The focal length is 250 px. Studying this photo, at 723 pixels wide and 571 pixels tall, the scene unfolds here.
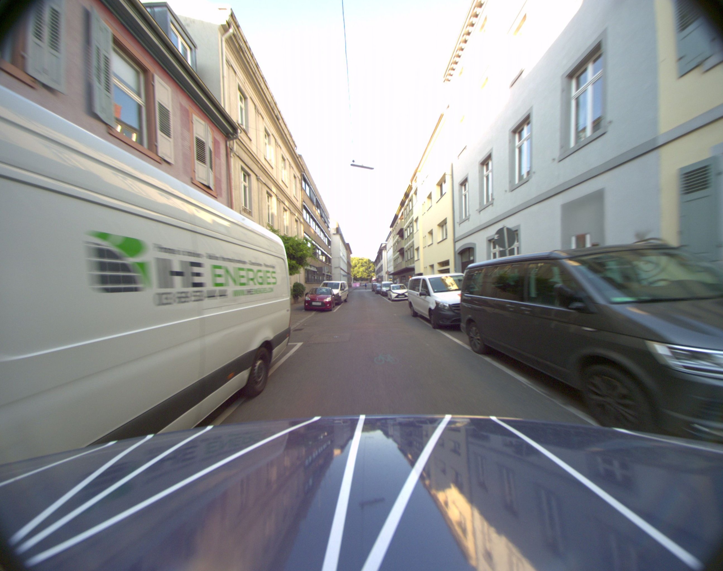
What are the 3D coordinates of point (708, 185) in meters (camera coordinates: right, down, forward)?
(5.87, -1.74, 4.31)

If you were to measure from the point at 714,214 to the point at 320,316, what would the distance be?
42.6 ft

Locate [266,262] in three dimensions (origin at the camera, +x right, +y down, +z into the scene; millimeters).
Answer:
(-1547, -408, 4081)

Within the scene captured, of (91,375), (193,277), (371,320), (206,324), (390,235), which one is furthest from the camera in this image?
(390,235)

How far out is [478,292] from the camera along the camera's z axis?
5.23 m

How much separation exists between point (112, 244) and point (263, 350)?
2417 millimetres

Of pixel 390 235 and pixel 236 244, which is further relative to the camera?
pixel 390 235

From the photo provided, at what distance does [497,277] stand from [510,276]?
0.47m

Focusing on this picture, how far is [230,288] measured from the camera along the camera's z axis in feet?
9.58

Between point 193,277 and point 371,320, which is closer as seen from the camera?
point 193,277

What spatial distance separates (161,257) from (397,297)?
20189 millimetres

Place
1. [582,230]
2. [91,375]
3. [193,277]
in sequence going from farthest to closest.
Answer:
[582,230] → [193,277] → [91,375]

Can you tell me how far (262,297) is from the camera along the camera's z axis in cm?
381

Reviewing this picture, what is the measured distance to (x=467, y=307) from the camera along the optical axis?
18.7 feet

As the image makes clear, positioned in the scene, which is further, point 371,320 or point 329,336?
point 371,320

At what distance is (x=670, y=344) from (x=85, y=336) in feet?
13.5

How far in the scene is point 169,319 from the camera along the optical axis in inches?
79.1

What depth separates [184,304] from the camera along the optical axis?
2.18m

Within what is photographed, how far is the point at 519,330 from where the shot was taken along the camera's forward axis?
371cm

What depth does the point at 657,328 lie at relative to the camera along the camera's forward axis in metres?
2.22

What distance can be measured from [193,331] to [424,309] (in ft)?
26.6

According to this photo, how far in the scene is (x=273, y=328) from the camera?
4.16m

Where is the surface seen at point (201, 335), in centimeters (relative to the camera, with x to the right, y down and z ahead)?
(-151, 44, 237)
